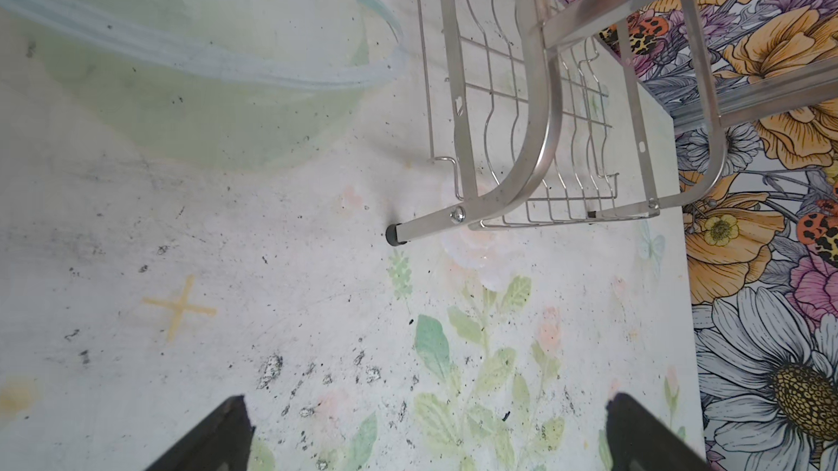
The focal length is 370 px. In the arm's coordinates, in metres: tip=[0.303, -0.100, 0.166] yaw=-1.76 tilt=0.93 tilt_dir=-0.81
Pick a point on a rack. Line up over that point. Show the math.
Rack: pixel (537, 123)
Spot straight below the gripper: (262, 359)
Offset right in the picture ≈ 0.074 m
Offset up in the picture ≈ 0.105 m
Picture right, in the arm's axes = (cos(yaw), sin(yaw)) = (cos(-1.76), sin(-1.76)) = (-0.188, -0.982)
Picture up, in the arm's axes = (-sin(yaw), cos(yaw)) = (0.982, -0.188)
Move = offset right × picture right + offset up × picture up = 0.074 × (-0.188, -0.982) + 0.105 × (0.982, -0.188) = (0.089, -0.092) m
Goal = tip + move = (0.303, -0.100) + (0.089, -0.092) = (0.392, -0.192) m
Distance to move = √(0.089² + (-0.092)²) = 0.128 m
Lined up already (within 0.02 m)? 0.128 ≥ 0.02, so no
